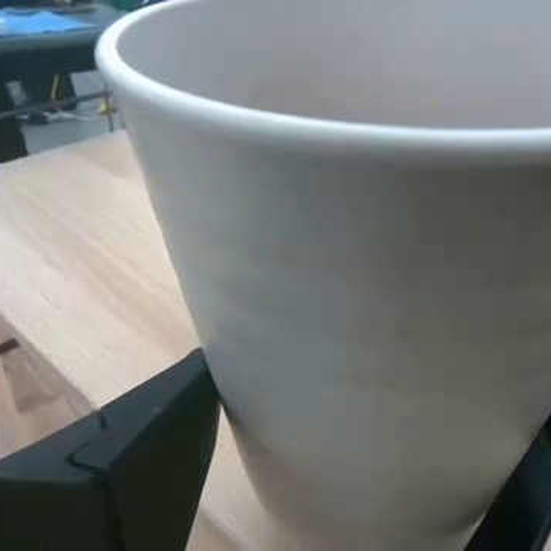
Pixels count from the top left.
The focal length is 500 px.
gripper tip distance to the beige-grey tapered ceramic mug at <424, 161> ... 3 in
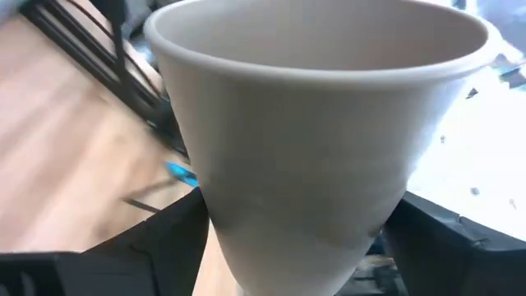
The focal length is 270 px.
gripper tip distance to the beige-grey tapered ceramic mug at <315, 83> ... 3 in
